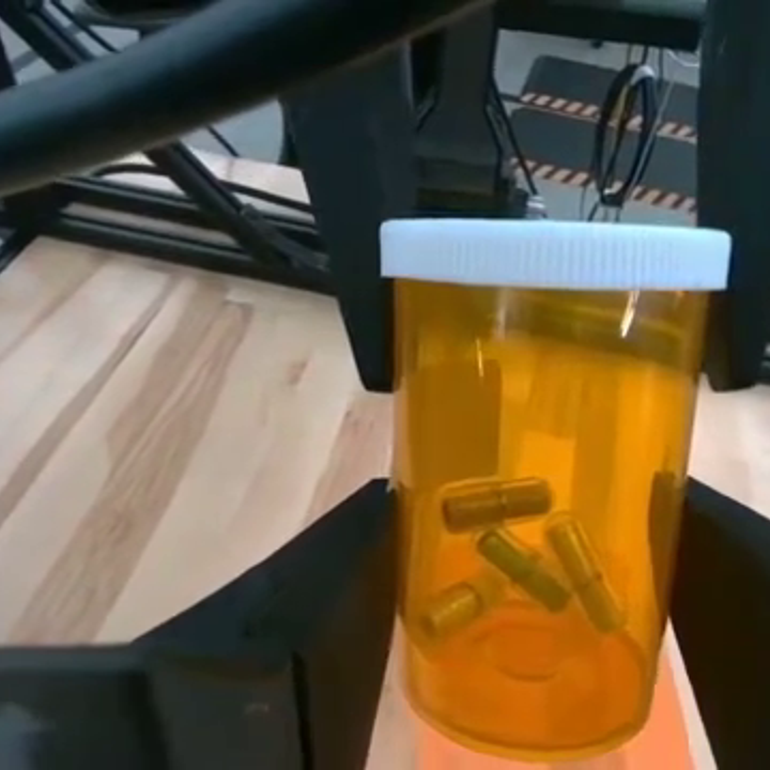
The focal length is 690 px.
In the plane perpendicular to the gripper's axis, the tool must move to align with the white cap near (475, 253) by 0.8 cm to the left and 4.2 cm up.
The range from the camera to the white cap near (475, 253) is 8.2 cm.
